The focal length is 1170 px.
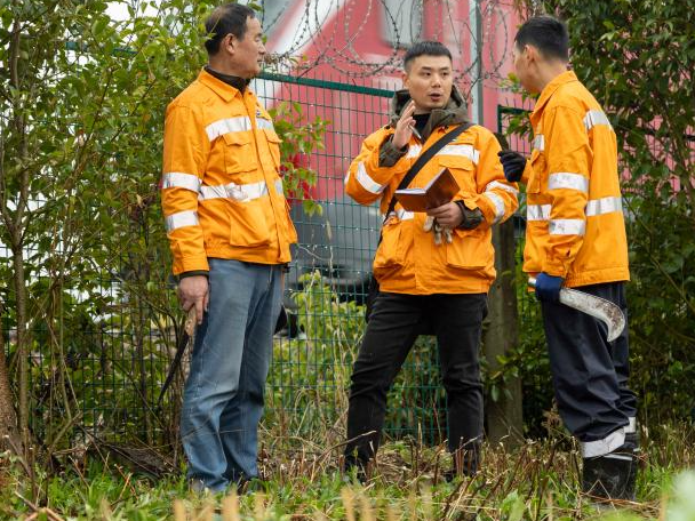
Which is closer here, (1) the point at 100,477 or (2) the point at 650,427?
(1) the point at 100,477

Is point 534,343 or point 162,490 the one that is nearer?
point 162,490

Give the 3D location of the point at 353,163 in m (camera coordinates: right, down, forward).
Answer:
(0.03, -0.42, 5.06)

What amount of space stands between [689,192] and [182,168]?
272 centimetres

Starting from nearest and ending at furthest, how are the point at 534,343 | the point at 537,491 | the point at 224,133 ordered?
1. the point at 537,491
2. the point at 224,133
3. the point at 534,343

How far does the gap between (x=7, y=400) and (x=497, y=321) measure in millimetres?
2904

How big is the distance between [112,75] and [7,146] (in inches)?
19.1

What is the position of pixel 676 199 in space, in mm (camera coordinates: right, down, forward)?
(1657, -308, 5904)

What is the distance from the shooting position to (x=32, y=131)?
457 cm

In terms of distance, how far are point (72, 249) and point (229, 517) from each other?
8.23 ft

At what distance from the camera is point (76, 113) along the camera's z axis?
4.54 m

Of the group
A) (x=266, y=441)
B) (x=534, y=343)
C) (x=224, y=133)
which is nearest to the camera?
(x=224, y=133)

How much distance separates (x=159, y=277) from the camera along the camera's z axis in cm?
511

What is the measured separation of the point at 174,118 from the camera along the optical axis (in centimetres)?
445

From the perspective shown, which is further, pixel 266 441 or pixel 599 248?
pixel 266 441

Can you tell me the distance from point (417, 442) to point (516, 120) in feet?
5.65

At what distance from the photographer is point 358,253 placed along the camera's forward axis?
6.16 meters

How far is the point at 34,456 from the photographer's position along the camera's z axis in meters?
4.25

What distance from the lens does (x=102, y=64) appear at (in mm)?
4522

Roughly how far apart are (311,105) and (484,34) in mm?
1176

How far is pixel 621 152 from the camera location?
5815mm

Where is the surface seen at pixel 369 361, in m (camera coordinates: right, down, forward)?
(0.09, 0.41, 4.78)

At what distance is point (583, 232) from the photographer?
4.26 meters
